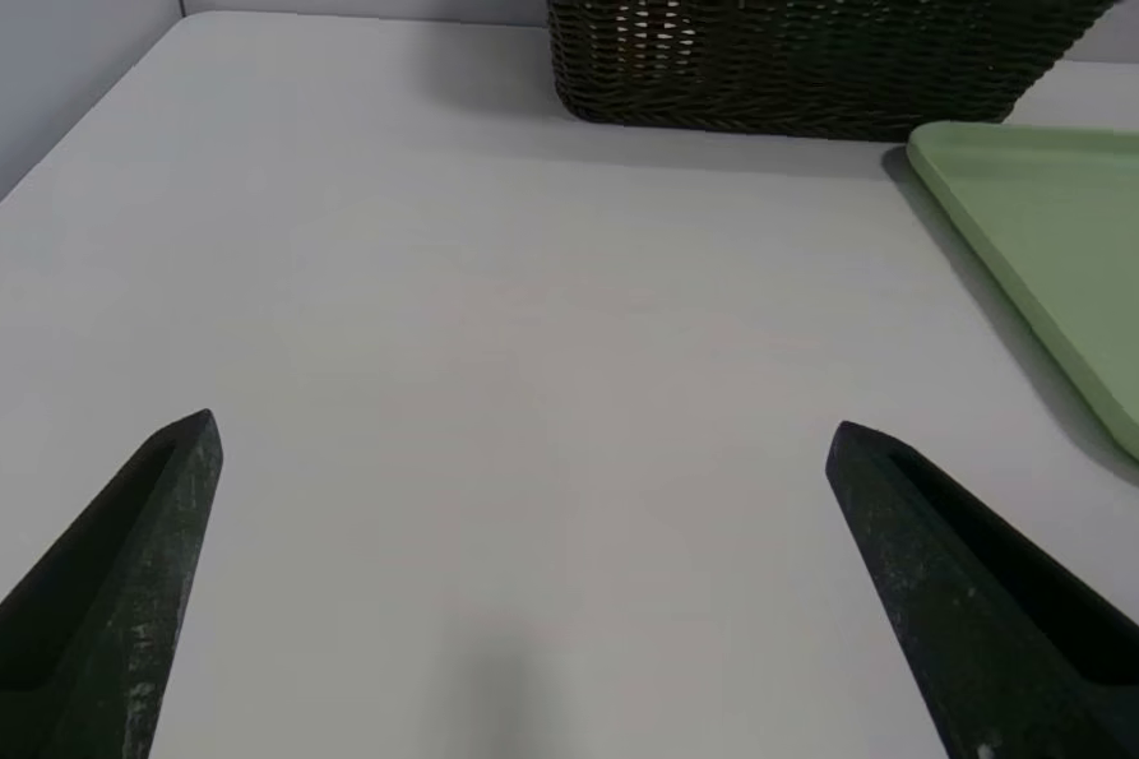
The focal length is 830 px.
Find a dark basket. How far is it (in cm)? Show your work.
Location: (819, 77)
Edges: (554, 71), (1046, 71)
Size in the image = 1046 − 554 = 492 px
Physical size ≈ 24.0 cm
Depth = focal length × physical size ÷ size in the image = 830 × 24.0 ÷ 492 = 40.5 cm
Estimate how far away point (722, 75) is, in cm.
41.3
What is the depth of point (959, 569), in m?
0.09
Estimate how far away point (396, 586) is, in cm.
21.8
